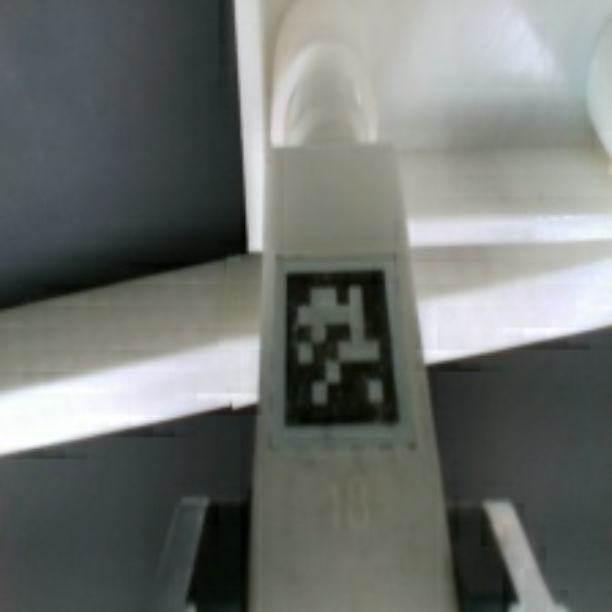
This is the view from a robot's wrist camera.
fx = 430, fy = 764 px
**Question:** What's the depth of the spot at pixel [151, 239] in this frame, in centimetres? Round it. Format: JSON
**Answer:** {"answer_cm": 18}

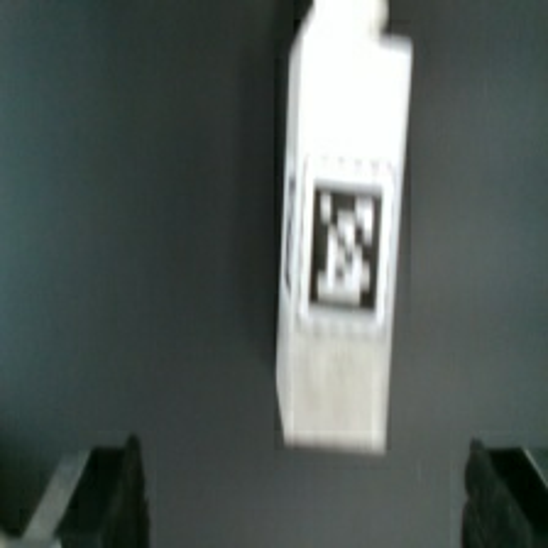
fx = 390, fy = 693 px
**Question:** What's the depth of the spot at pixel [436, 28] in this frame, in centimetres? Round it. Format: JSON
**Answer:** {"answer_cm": 14}

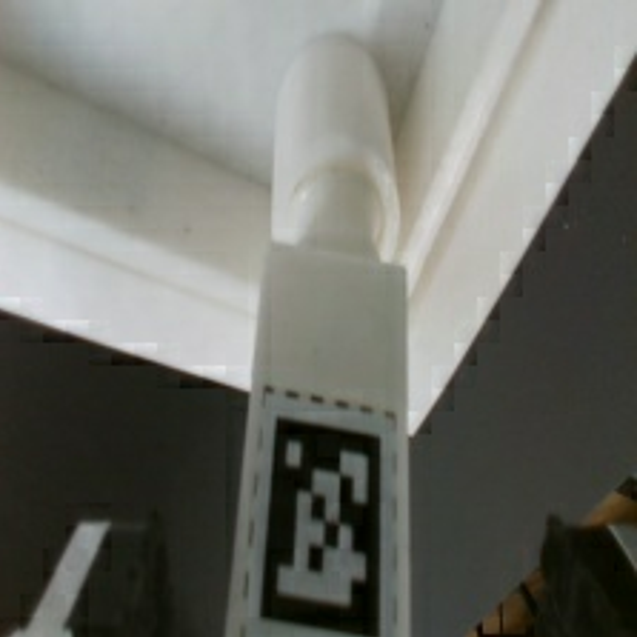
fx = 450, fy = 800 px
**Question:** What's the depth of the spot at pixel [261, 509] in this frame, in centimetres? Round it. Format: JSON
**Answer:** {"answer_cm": 8}

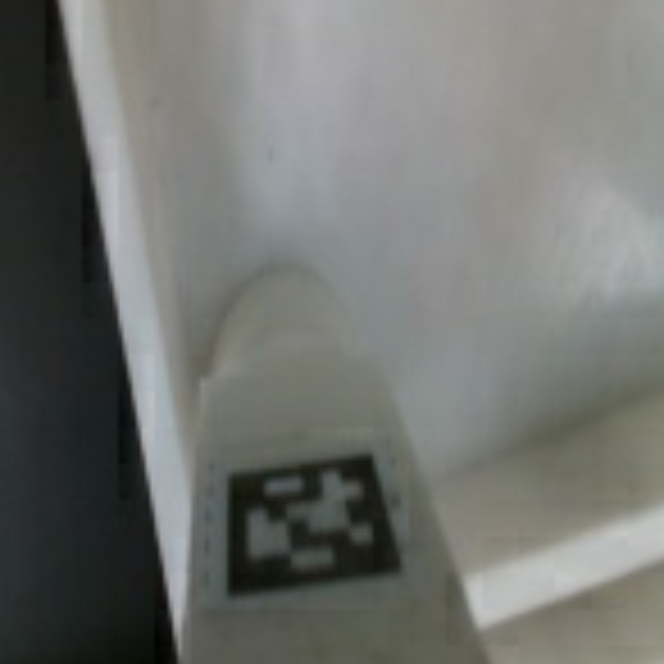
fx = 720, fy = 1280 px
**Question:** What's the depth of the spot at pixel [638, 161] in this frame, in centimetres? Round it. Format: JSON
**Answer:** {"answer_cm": 15}

